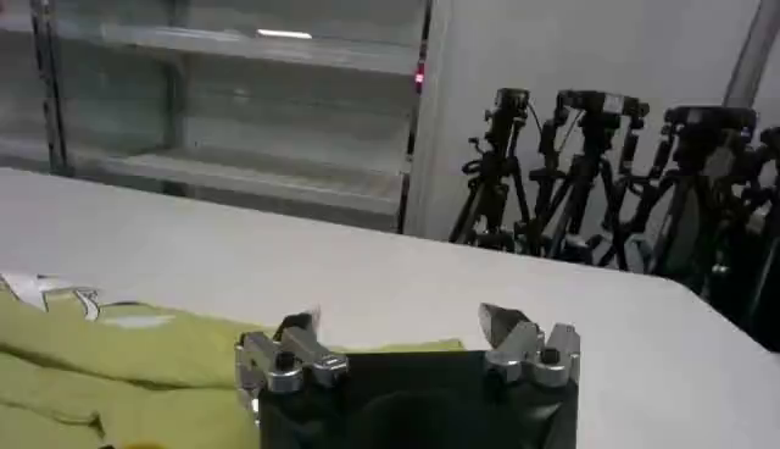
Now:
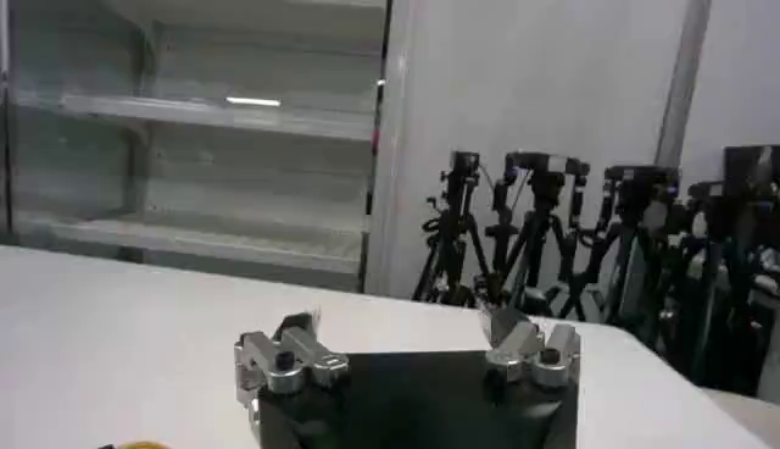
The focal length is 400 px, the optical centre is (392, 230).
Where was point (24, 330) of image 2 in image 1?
[90, 259]
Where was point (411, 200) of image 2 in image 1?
[452, 140]
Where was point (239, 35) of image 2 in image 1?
out of view
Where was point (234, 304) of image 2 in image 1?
[280, 242]
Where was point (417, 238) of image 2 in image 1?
[458, 179]
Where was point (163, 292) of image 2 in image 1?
[212, 227]
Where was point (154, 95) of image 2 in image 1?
[188, 25]
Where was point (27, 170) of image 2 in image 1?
[74, 103]
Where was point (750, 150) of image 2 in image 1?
out of view
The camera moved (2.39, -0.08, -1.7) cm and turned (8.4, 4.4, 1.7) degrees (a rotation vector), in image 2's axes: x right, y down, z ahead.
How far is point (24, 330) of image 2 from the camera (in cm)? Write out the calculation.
In image 1: (90, 259)
Lens distortion: small
Corrected for the turn = (90, 259) rotated by (-8.4, -4.4, -1.7) degrees = (32, 333)
Parallax in x = 32 - 24 = 8 px, too small to triangulate
Depth by eye: about 44.3 cm
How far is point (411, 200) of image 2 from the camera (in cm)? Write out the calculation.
In image 1: (452, 140)
Lens distortion: small
Corrected for the turn = (452, 140) rotated by (-8.4, -4.4, -1.7) degrees = (418, 199)
Parallax in x = 418 - 411 = 7 px, too small to triangulate
Depth by eye: about 156.8 cm
